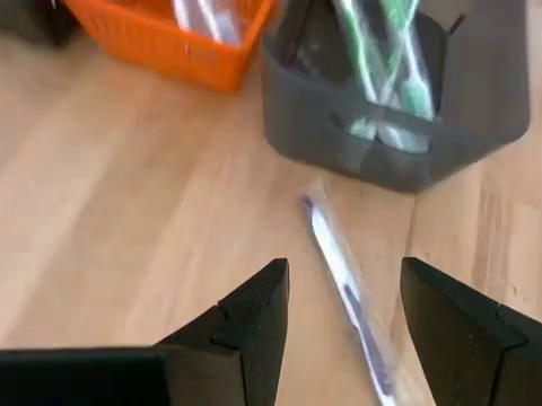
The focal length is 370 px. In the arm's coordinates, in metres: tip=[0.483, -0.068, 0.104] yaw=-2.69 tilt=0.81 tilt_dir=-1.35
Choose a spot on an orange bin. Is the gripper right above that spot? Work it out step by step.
Orange bin: at (131, 26)
Going straight down, the gripper lands at: (283, 318)
Offset right in the picture ≈ -0.095 m
Offset up in the picture ≈ 0.137 m
Picture right, in the arm's axes = (cos(yaw), sin(yaw)) = (cos(-2.69), sin(-2.69)) = (-0.900, -0.436)
Picture up, in the arm's axes = (-sin(yaw), cos(yaw)) = (0.436, -0.900)
Move = offset right × picture right + offset up × picture up = -0.095 × (-0.900, -0.436) + 0.137 × (0.436, -0.900) = (0.145, -0.082) m
New position = tip + move = (0.483, -0.068) + (0.145, -0.082) = (0.628, -0.150) m
Distance to move = √(0.145² + (-0.082)²) = 0.167 m
Lined up (within 0.02 m)? 0.167 ≥ 0.02, so no
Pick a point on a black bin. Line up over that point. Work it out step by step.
Black bin: at (475, 51)
Going straight down, the gripper lands at: (283, 318)
Offset right in the picture ≈ 0.126 m
Offset up in the picture ≈ 0.181 m
Picture right, in the arm's axes = (cos(yaw), sin(yaw)) = (cos(-2.69), sin(-2.69)) = (-0.900, -0.436)
Picture up, in the arm's axes = (-sin(yaw), cos(yaw)) = (0.436, -0.900)
Move = offset right × picture right + offset up × picture up = 0.126 × (-0.900, -0.436) + 0.181 × (0.436, -0.900) = (-0.034, -0.218) m
New position = tip + move = (0.483, -0.068) + (-0.034, -0.218) = (0.449, -0.286) m
Distance to move = √((-0.034)² + (-0.218)²) = 0.221 m
Already lined up (within 0.02 m)? 0.221 ≥ 0.02, so no
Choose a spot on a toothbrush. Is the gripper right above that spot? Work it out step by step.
Toothbrush: at (324, 232)
Going straight down, the gripper lands at: (283, 318)
Offset right in the picture ≈ 0.023 m
Offset up in the picture ≈ 0.050 m
Picture right, in the arm's axes = (cos(yaw), sin(yaw)) = (cos(-2.69), sin(-2.69)) = (-0.900, -0.436)
Picture up, in the arm's axes = (-sin(yaw), cos(yaw)) = (0.436, -0.900)
Move = offset right × picture right + offset up × picture up = 0.023 × (-0.900, -0.436) + 0.050 × (0.436, -0.900) = (0.001, -0.055) m
New position = tip + move = (0.483, -0.068) + (0.001, -0.055) = (0.484, -0.123) m
Distance to move = √(0.001² + (-0.055)²) = 0.055 m
Lined up (within 0.02 m)? 0.055 ≥ 0.02, so no
